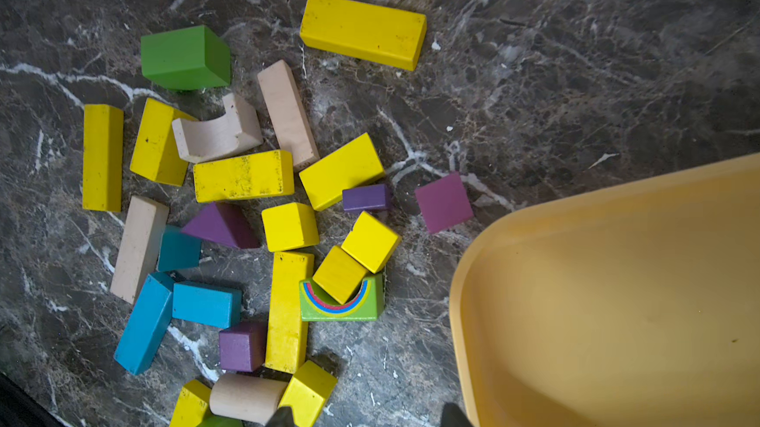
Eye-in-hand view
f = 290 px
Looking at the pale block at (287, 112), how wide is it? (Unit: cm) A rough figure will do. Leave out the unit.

3

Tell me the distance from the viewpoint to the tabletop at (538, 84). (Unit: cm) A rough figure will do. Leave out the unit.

20

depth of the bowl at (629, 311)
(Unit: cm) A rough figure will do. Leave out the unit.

19

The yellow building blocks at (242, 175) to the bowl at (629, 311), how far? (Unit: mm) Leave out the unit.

286

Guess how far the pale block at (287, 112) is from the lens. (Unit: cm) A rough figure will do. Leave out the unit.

23

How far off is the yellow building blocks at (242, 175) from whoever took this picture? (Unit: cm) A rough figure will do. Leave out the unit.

23

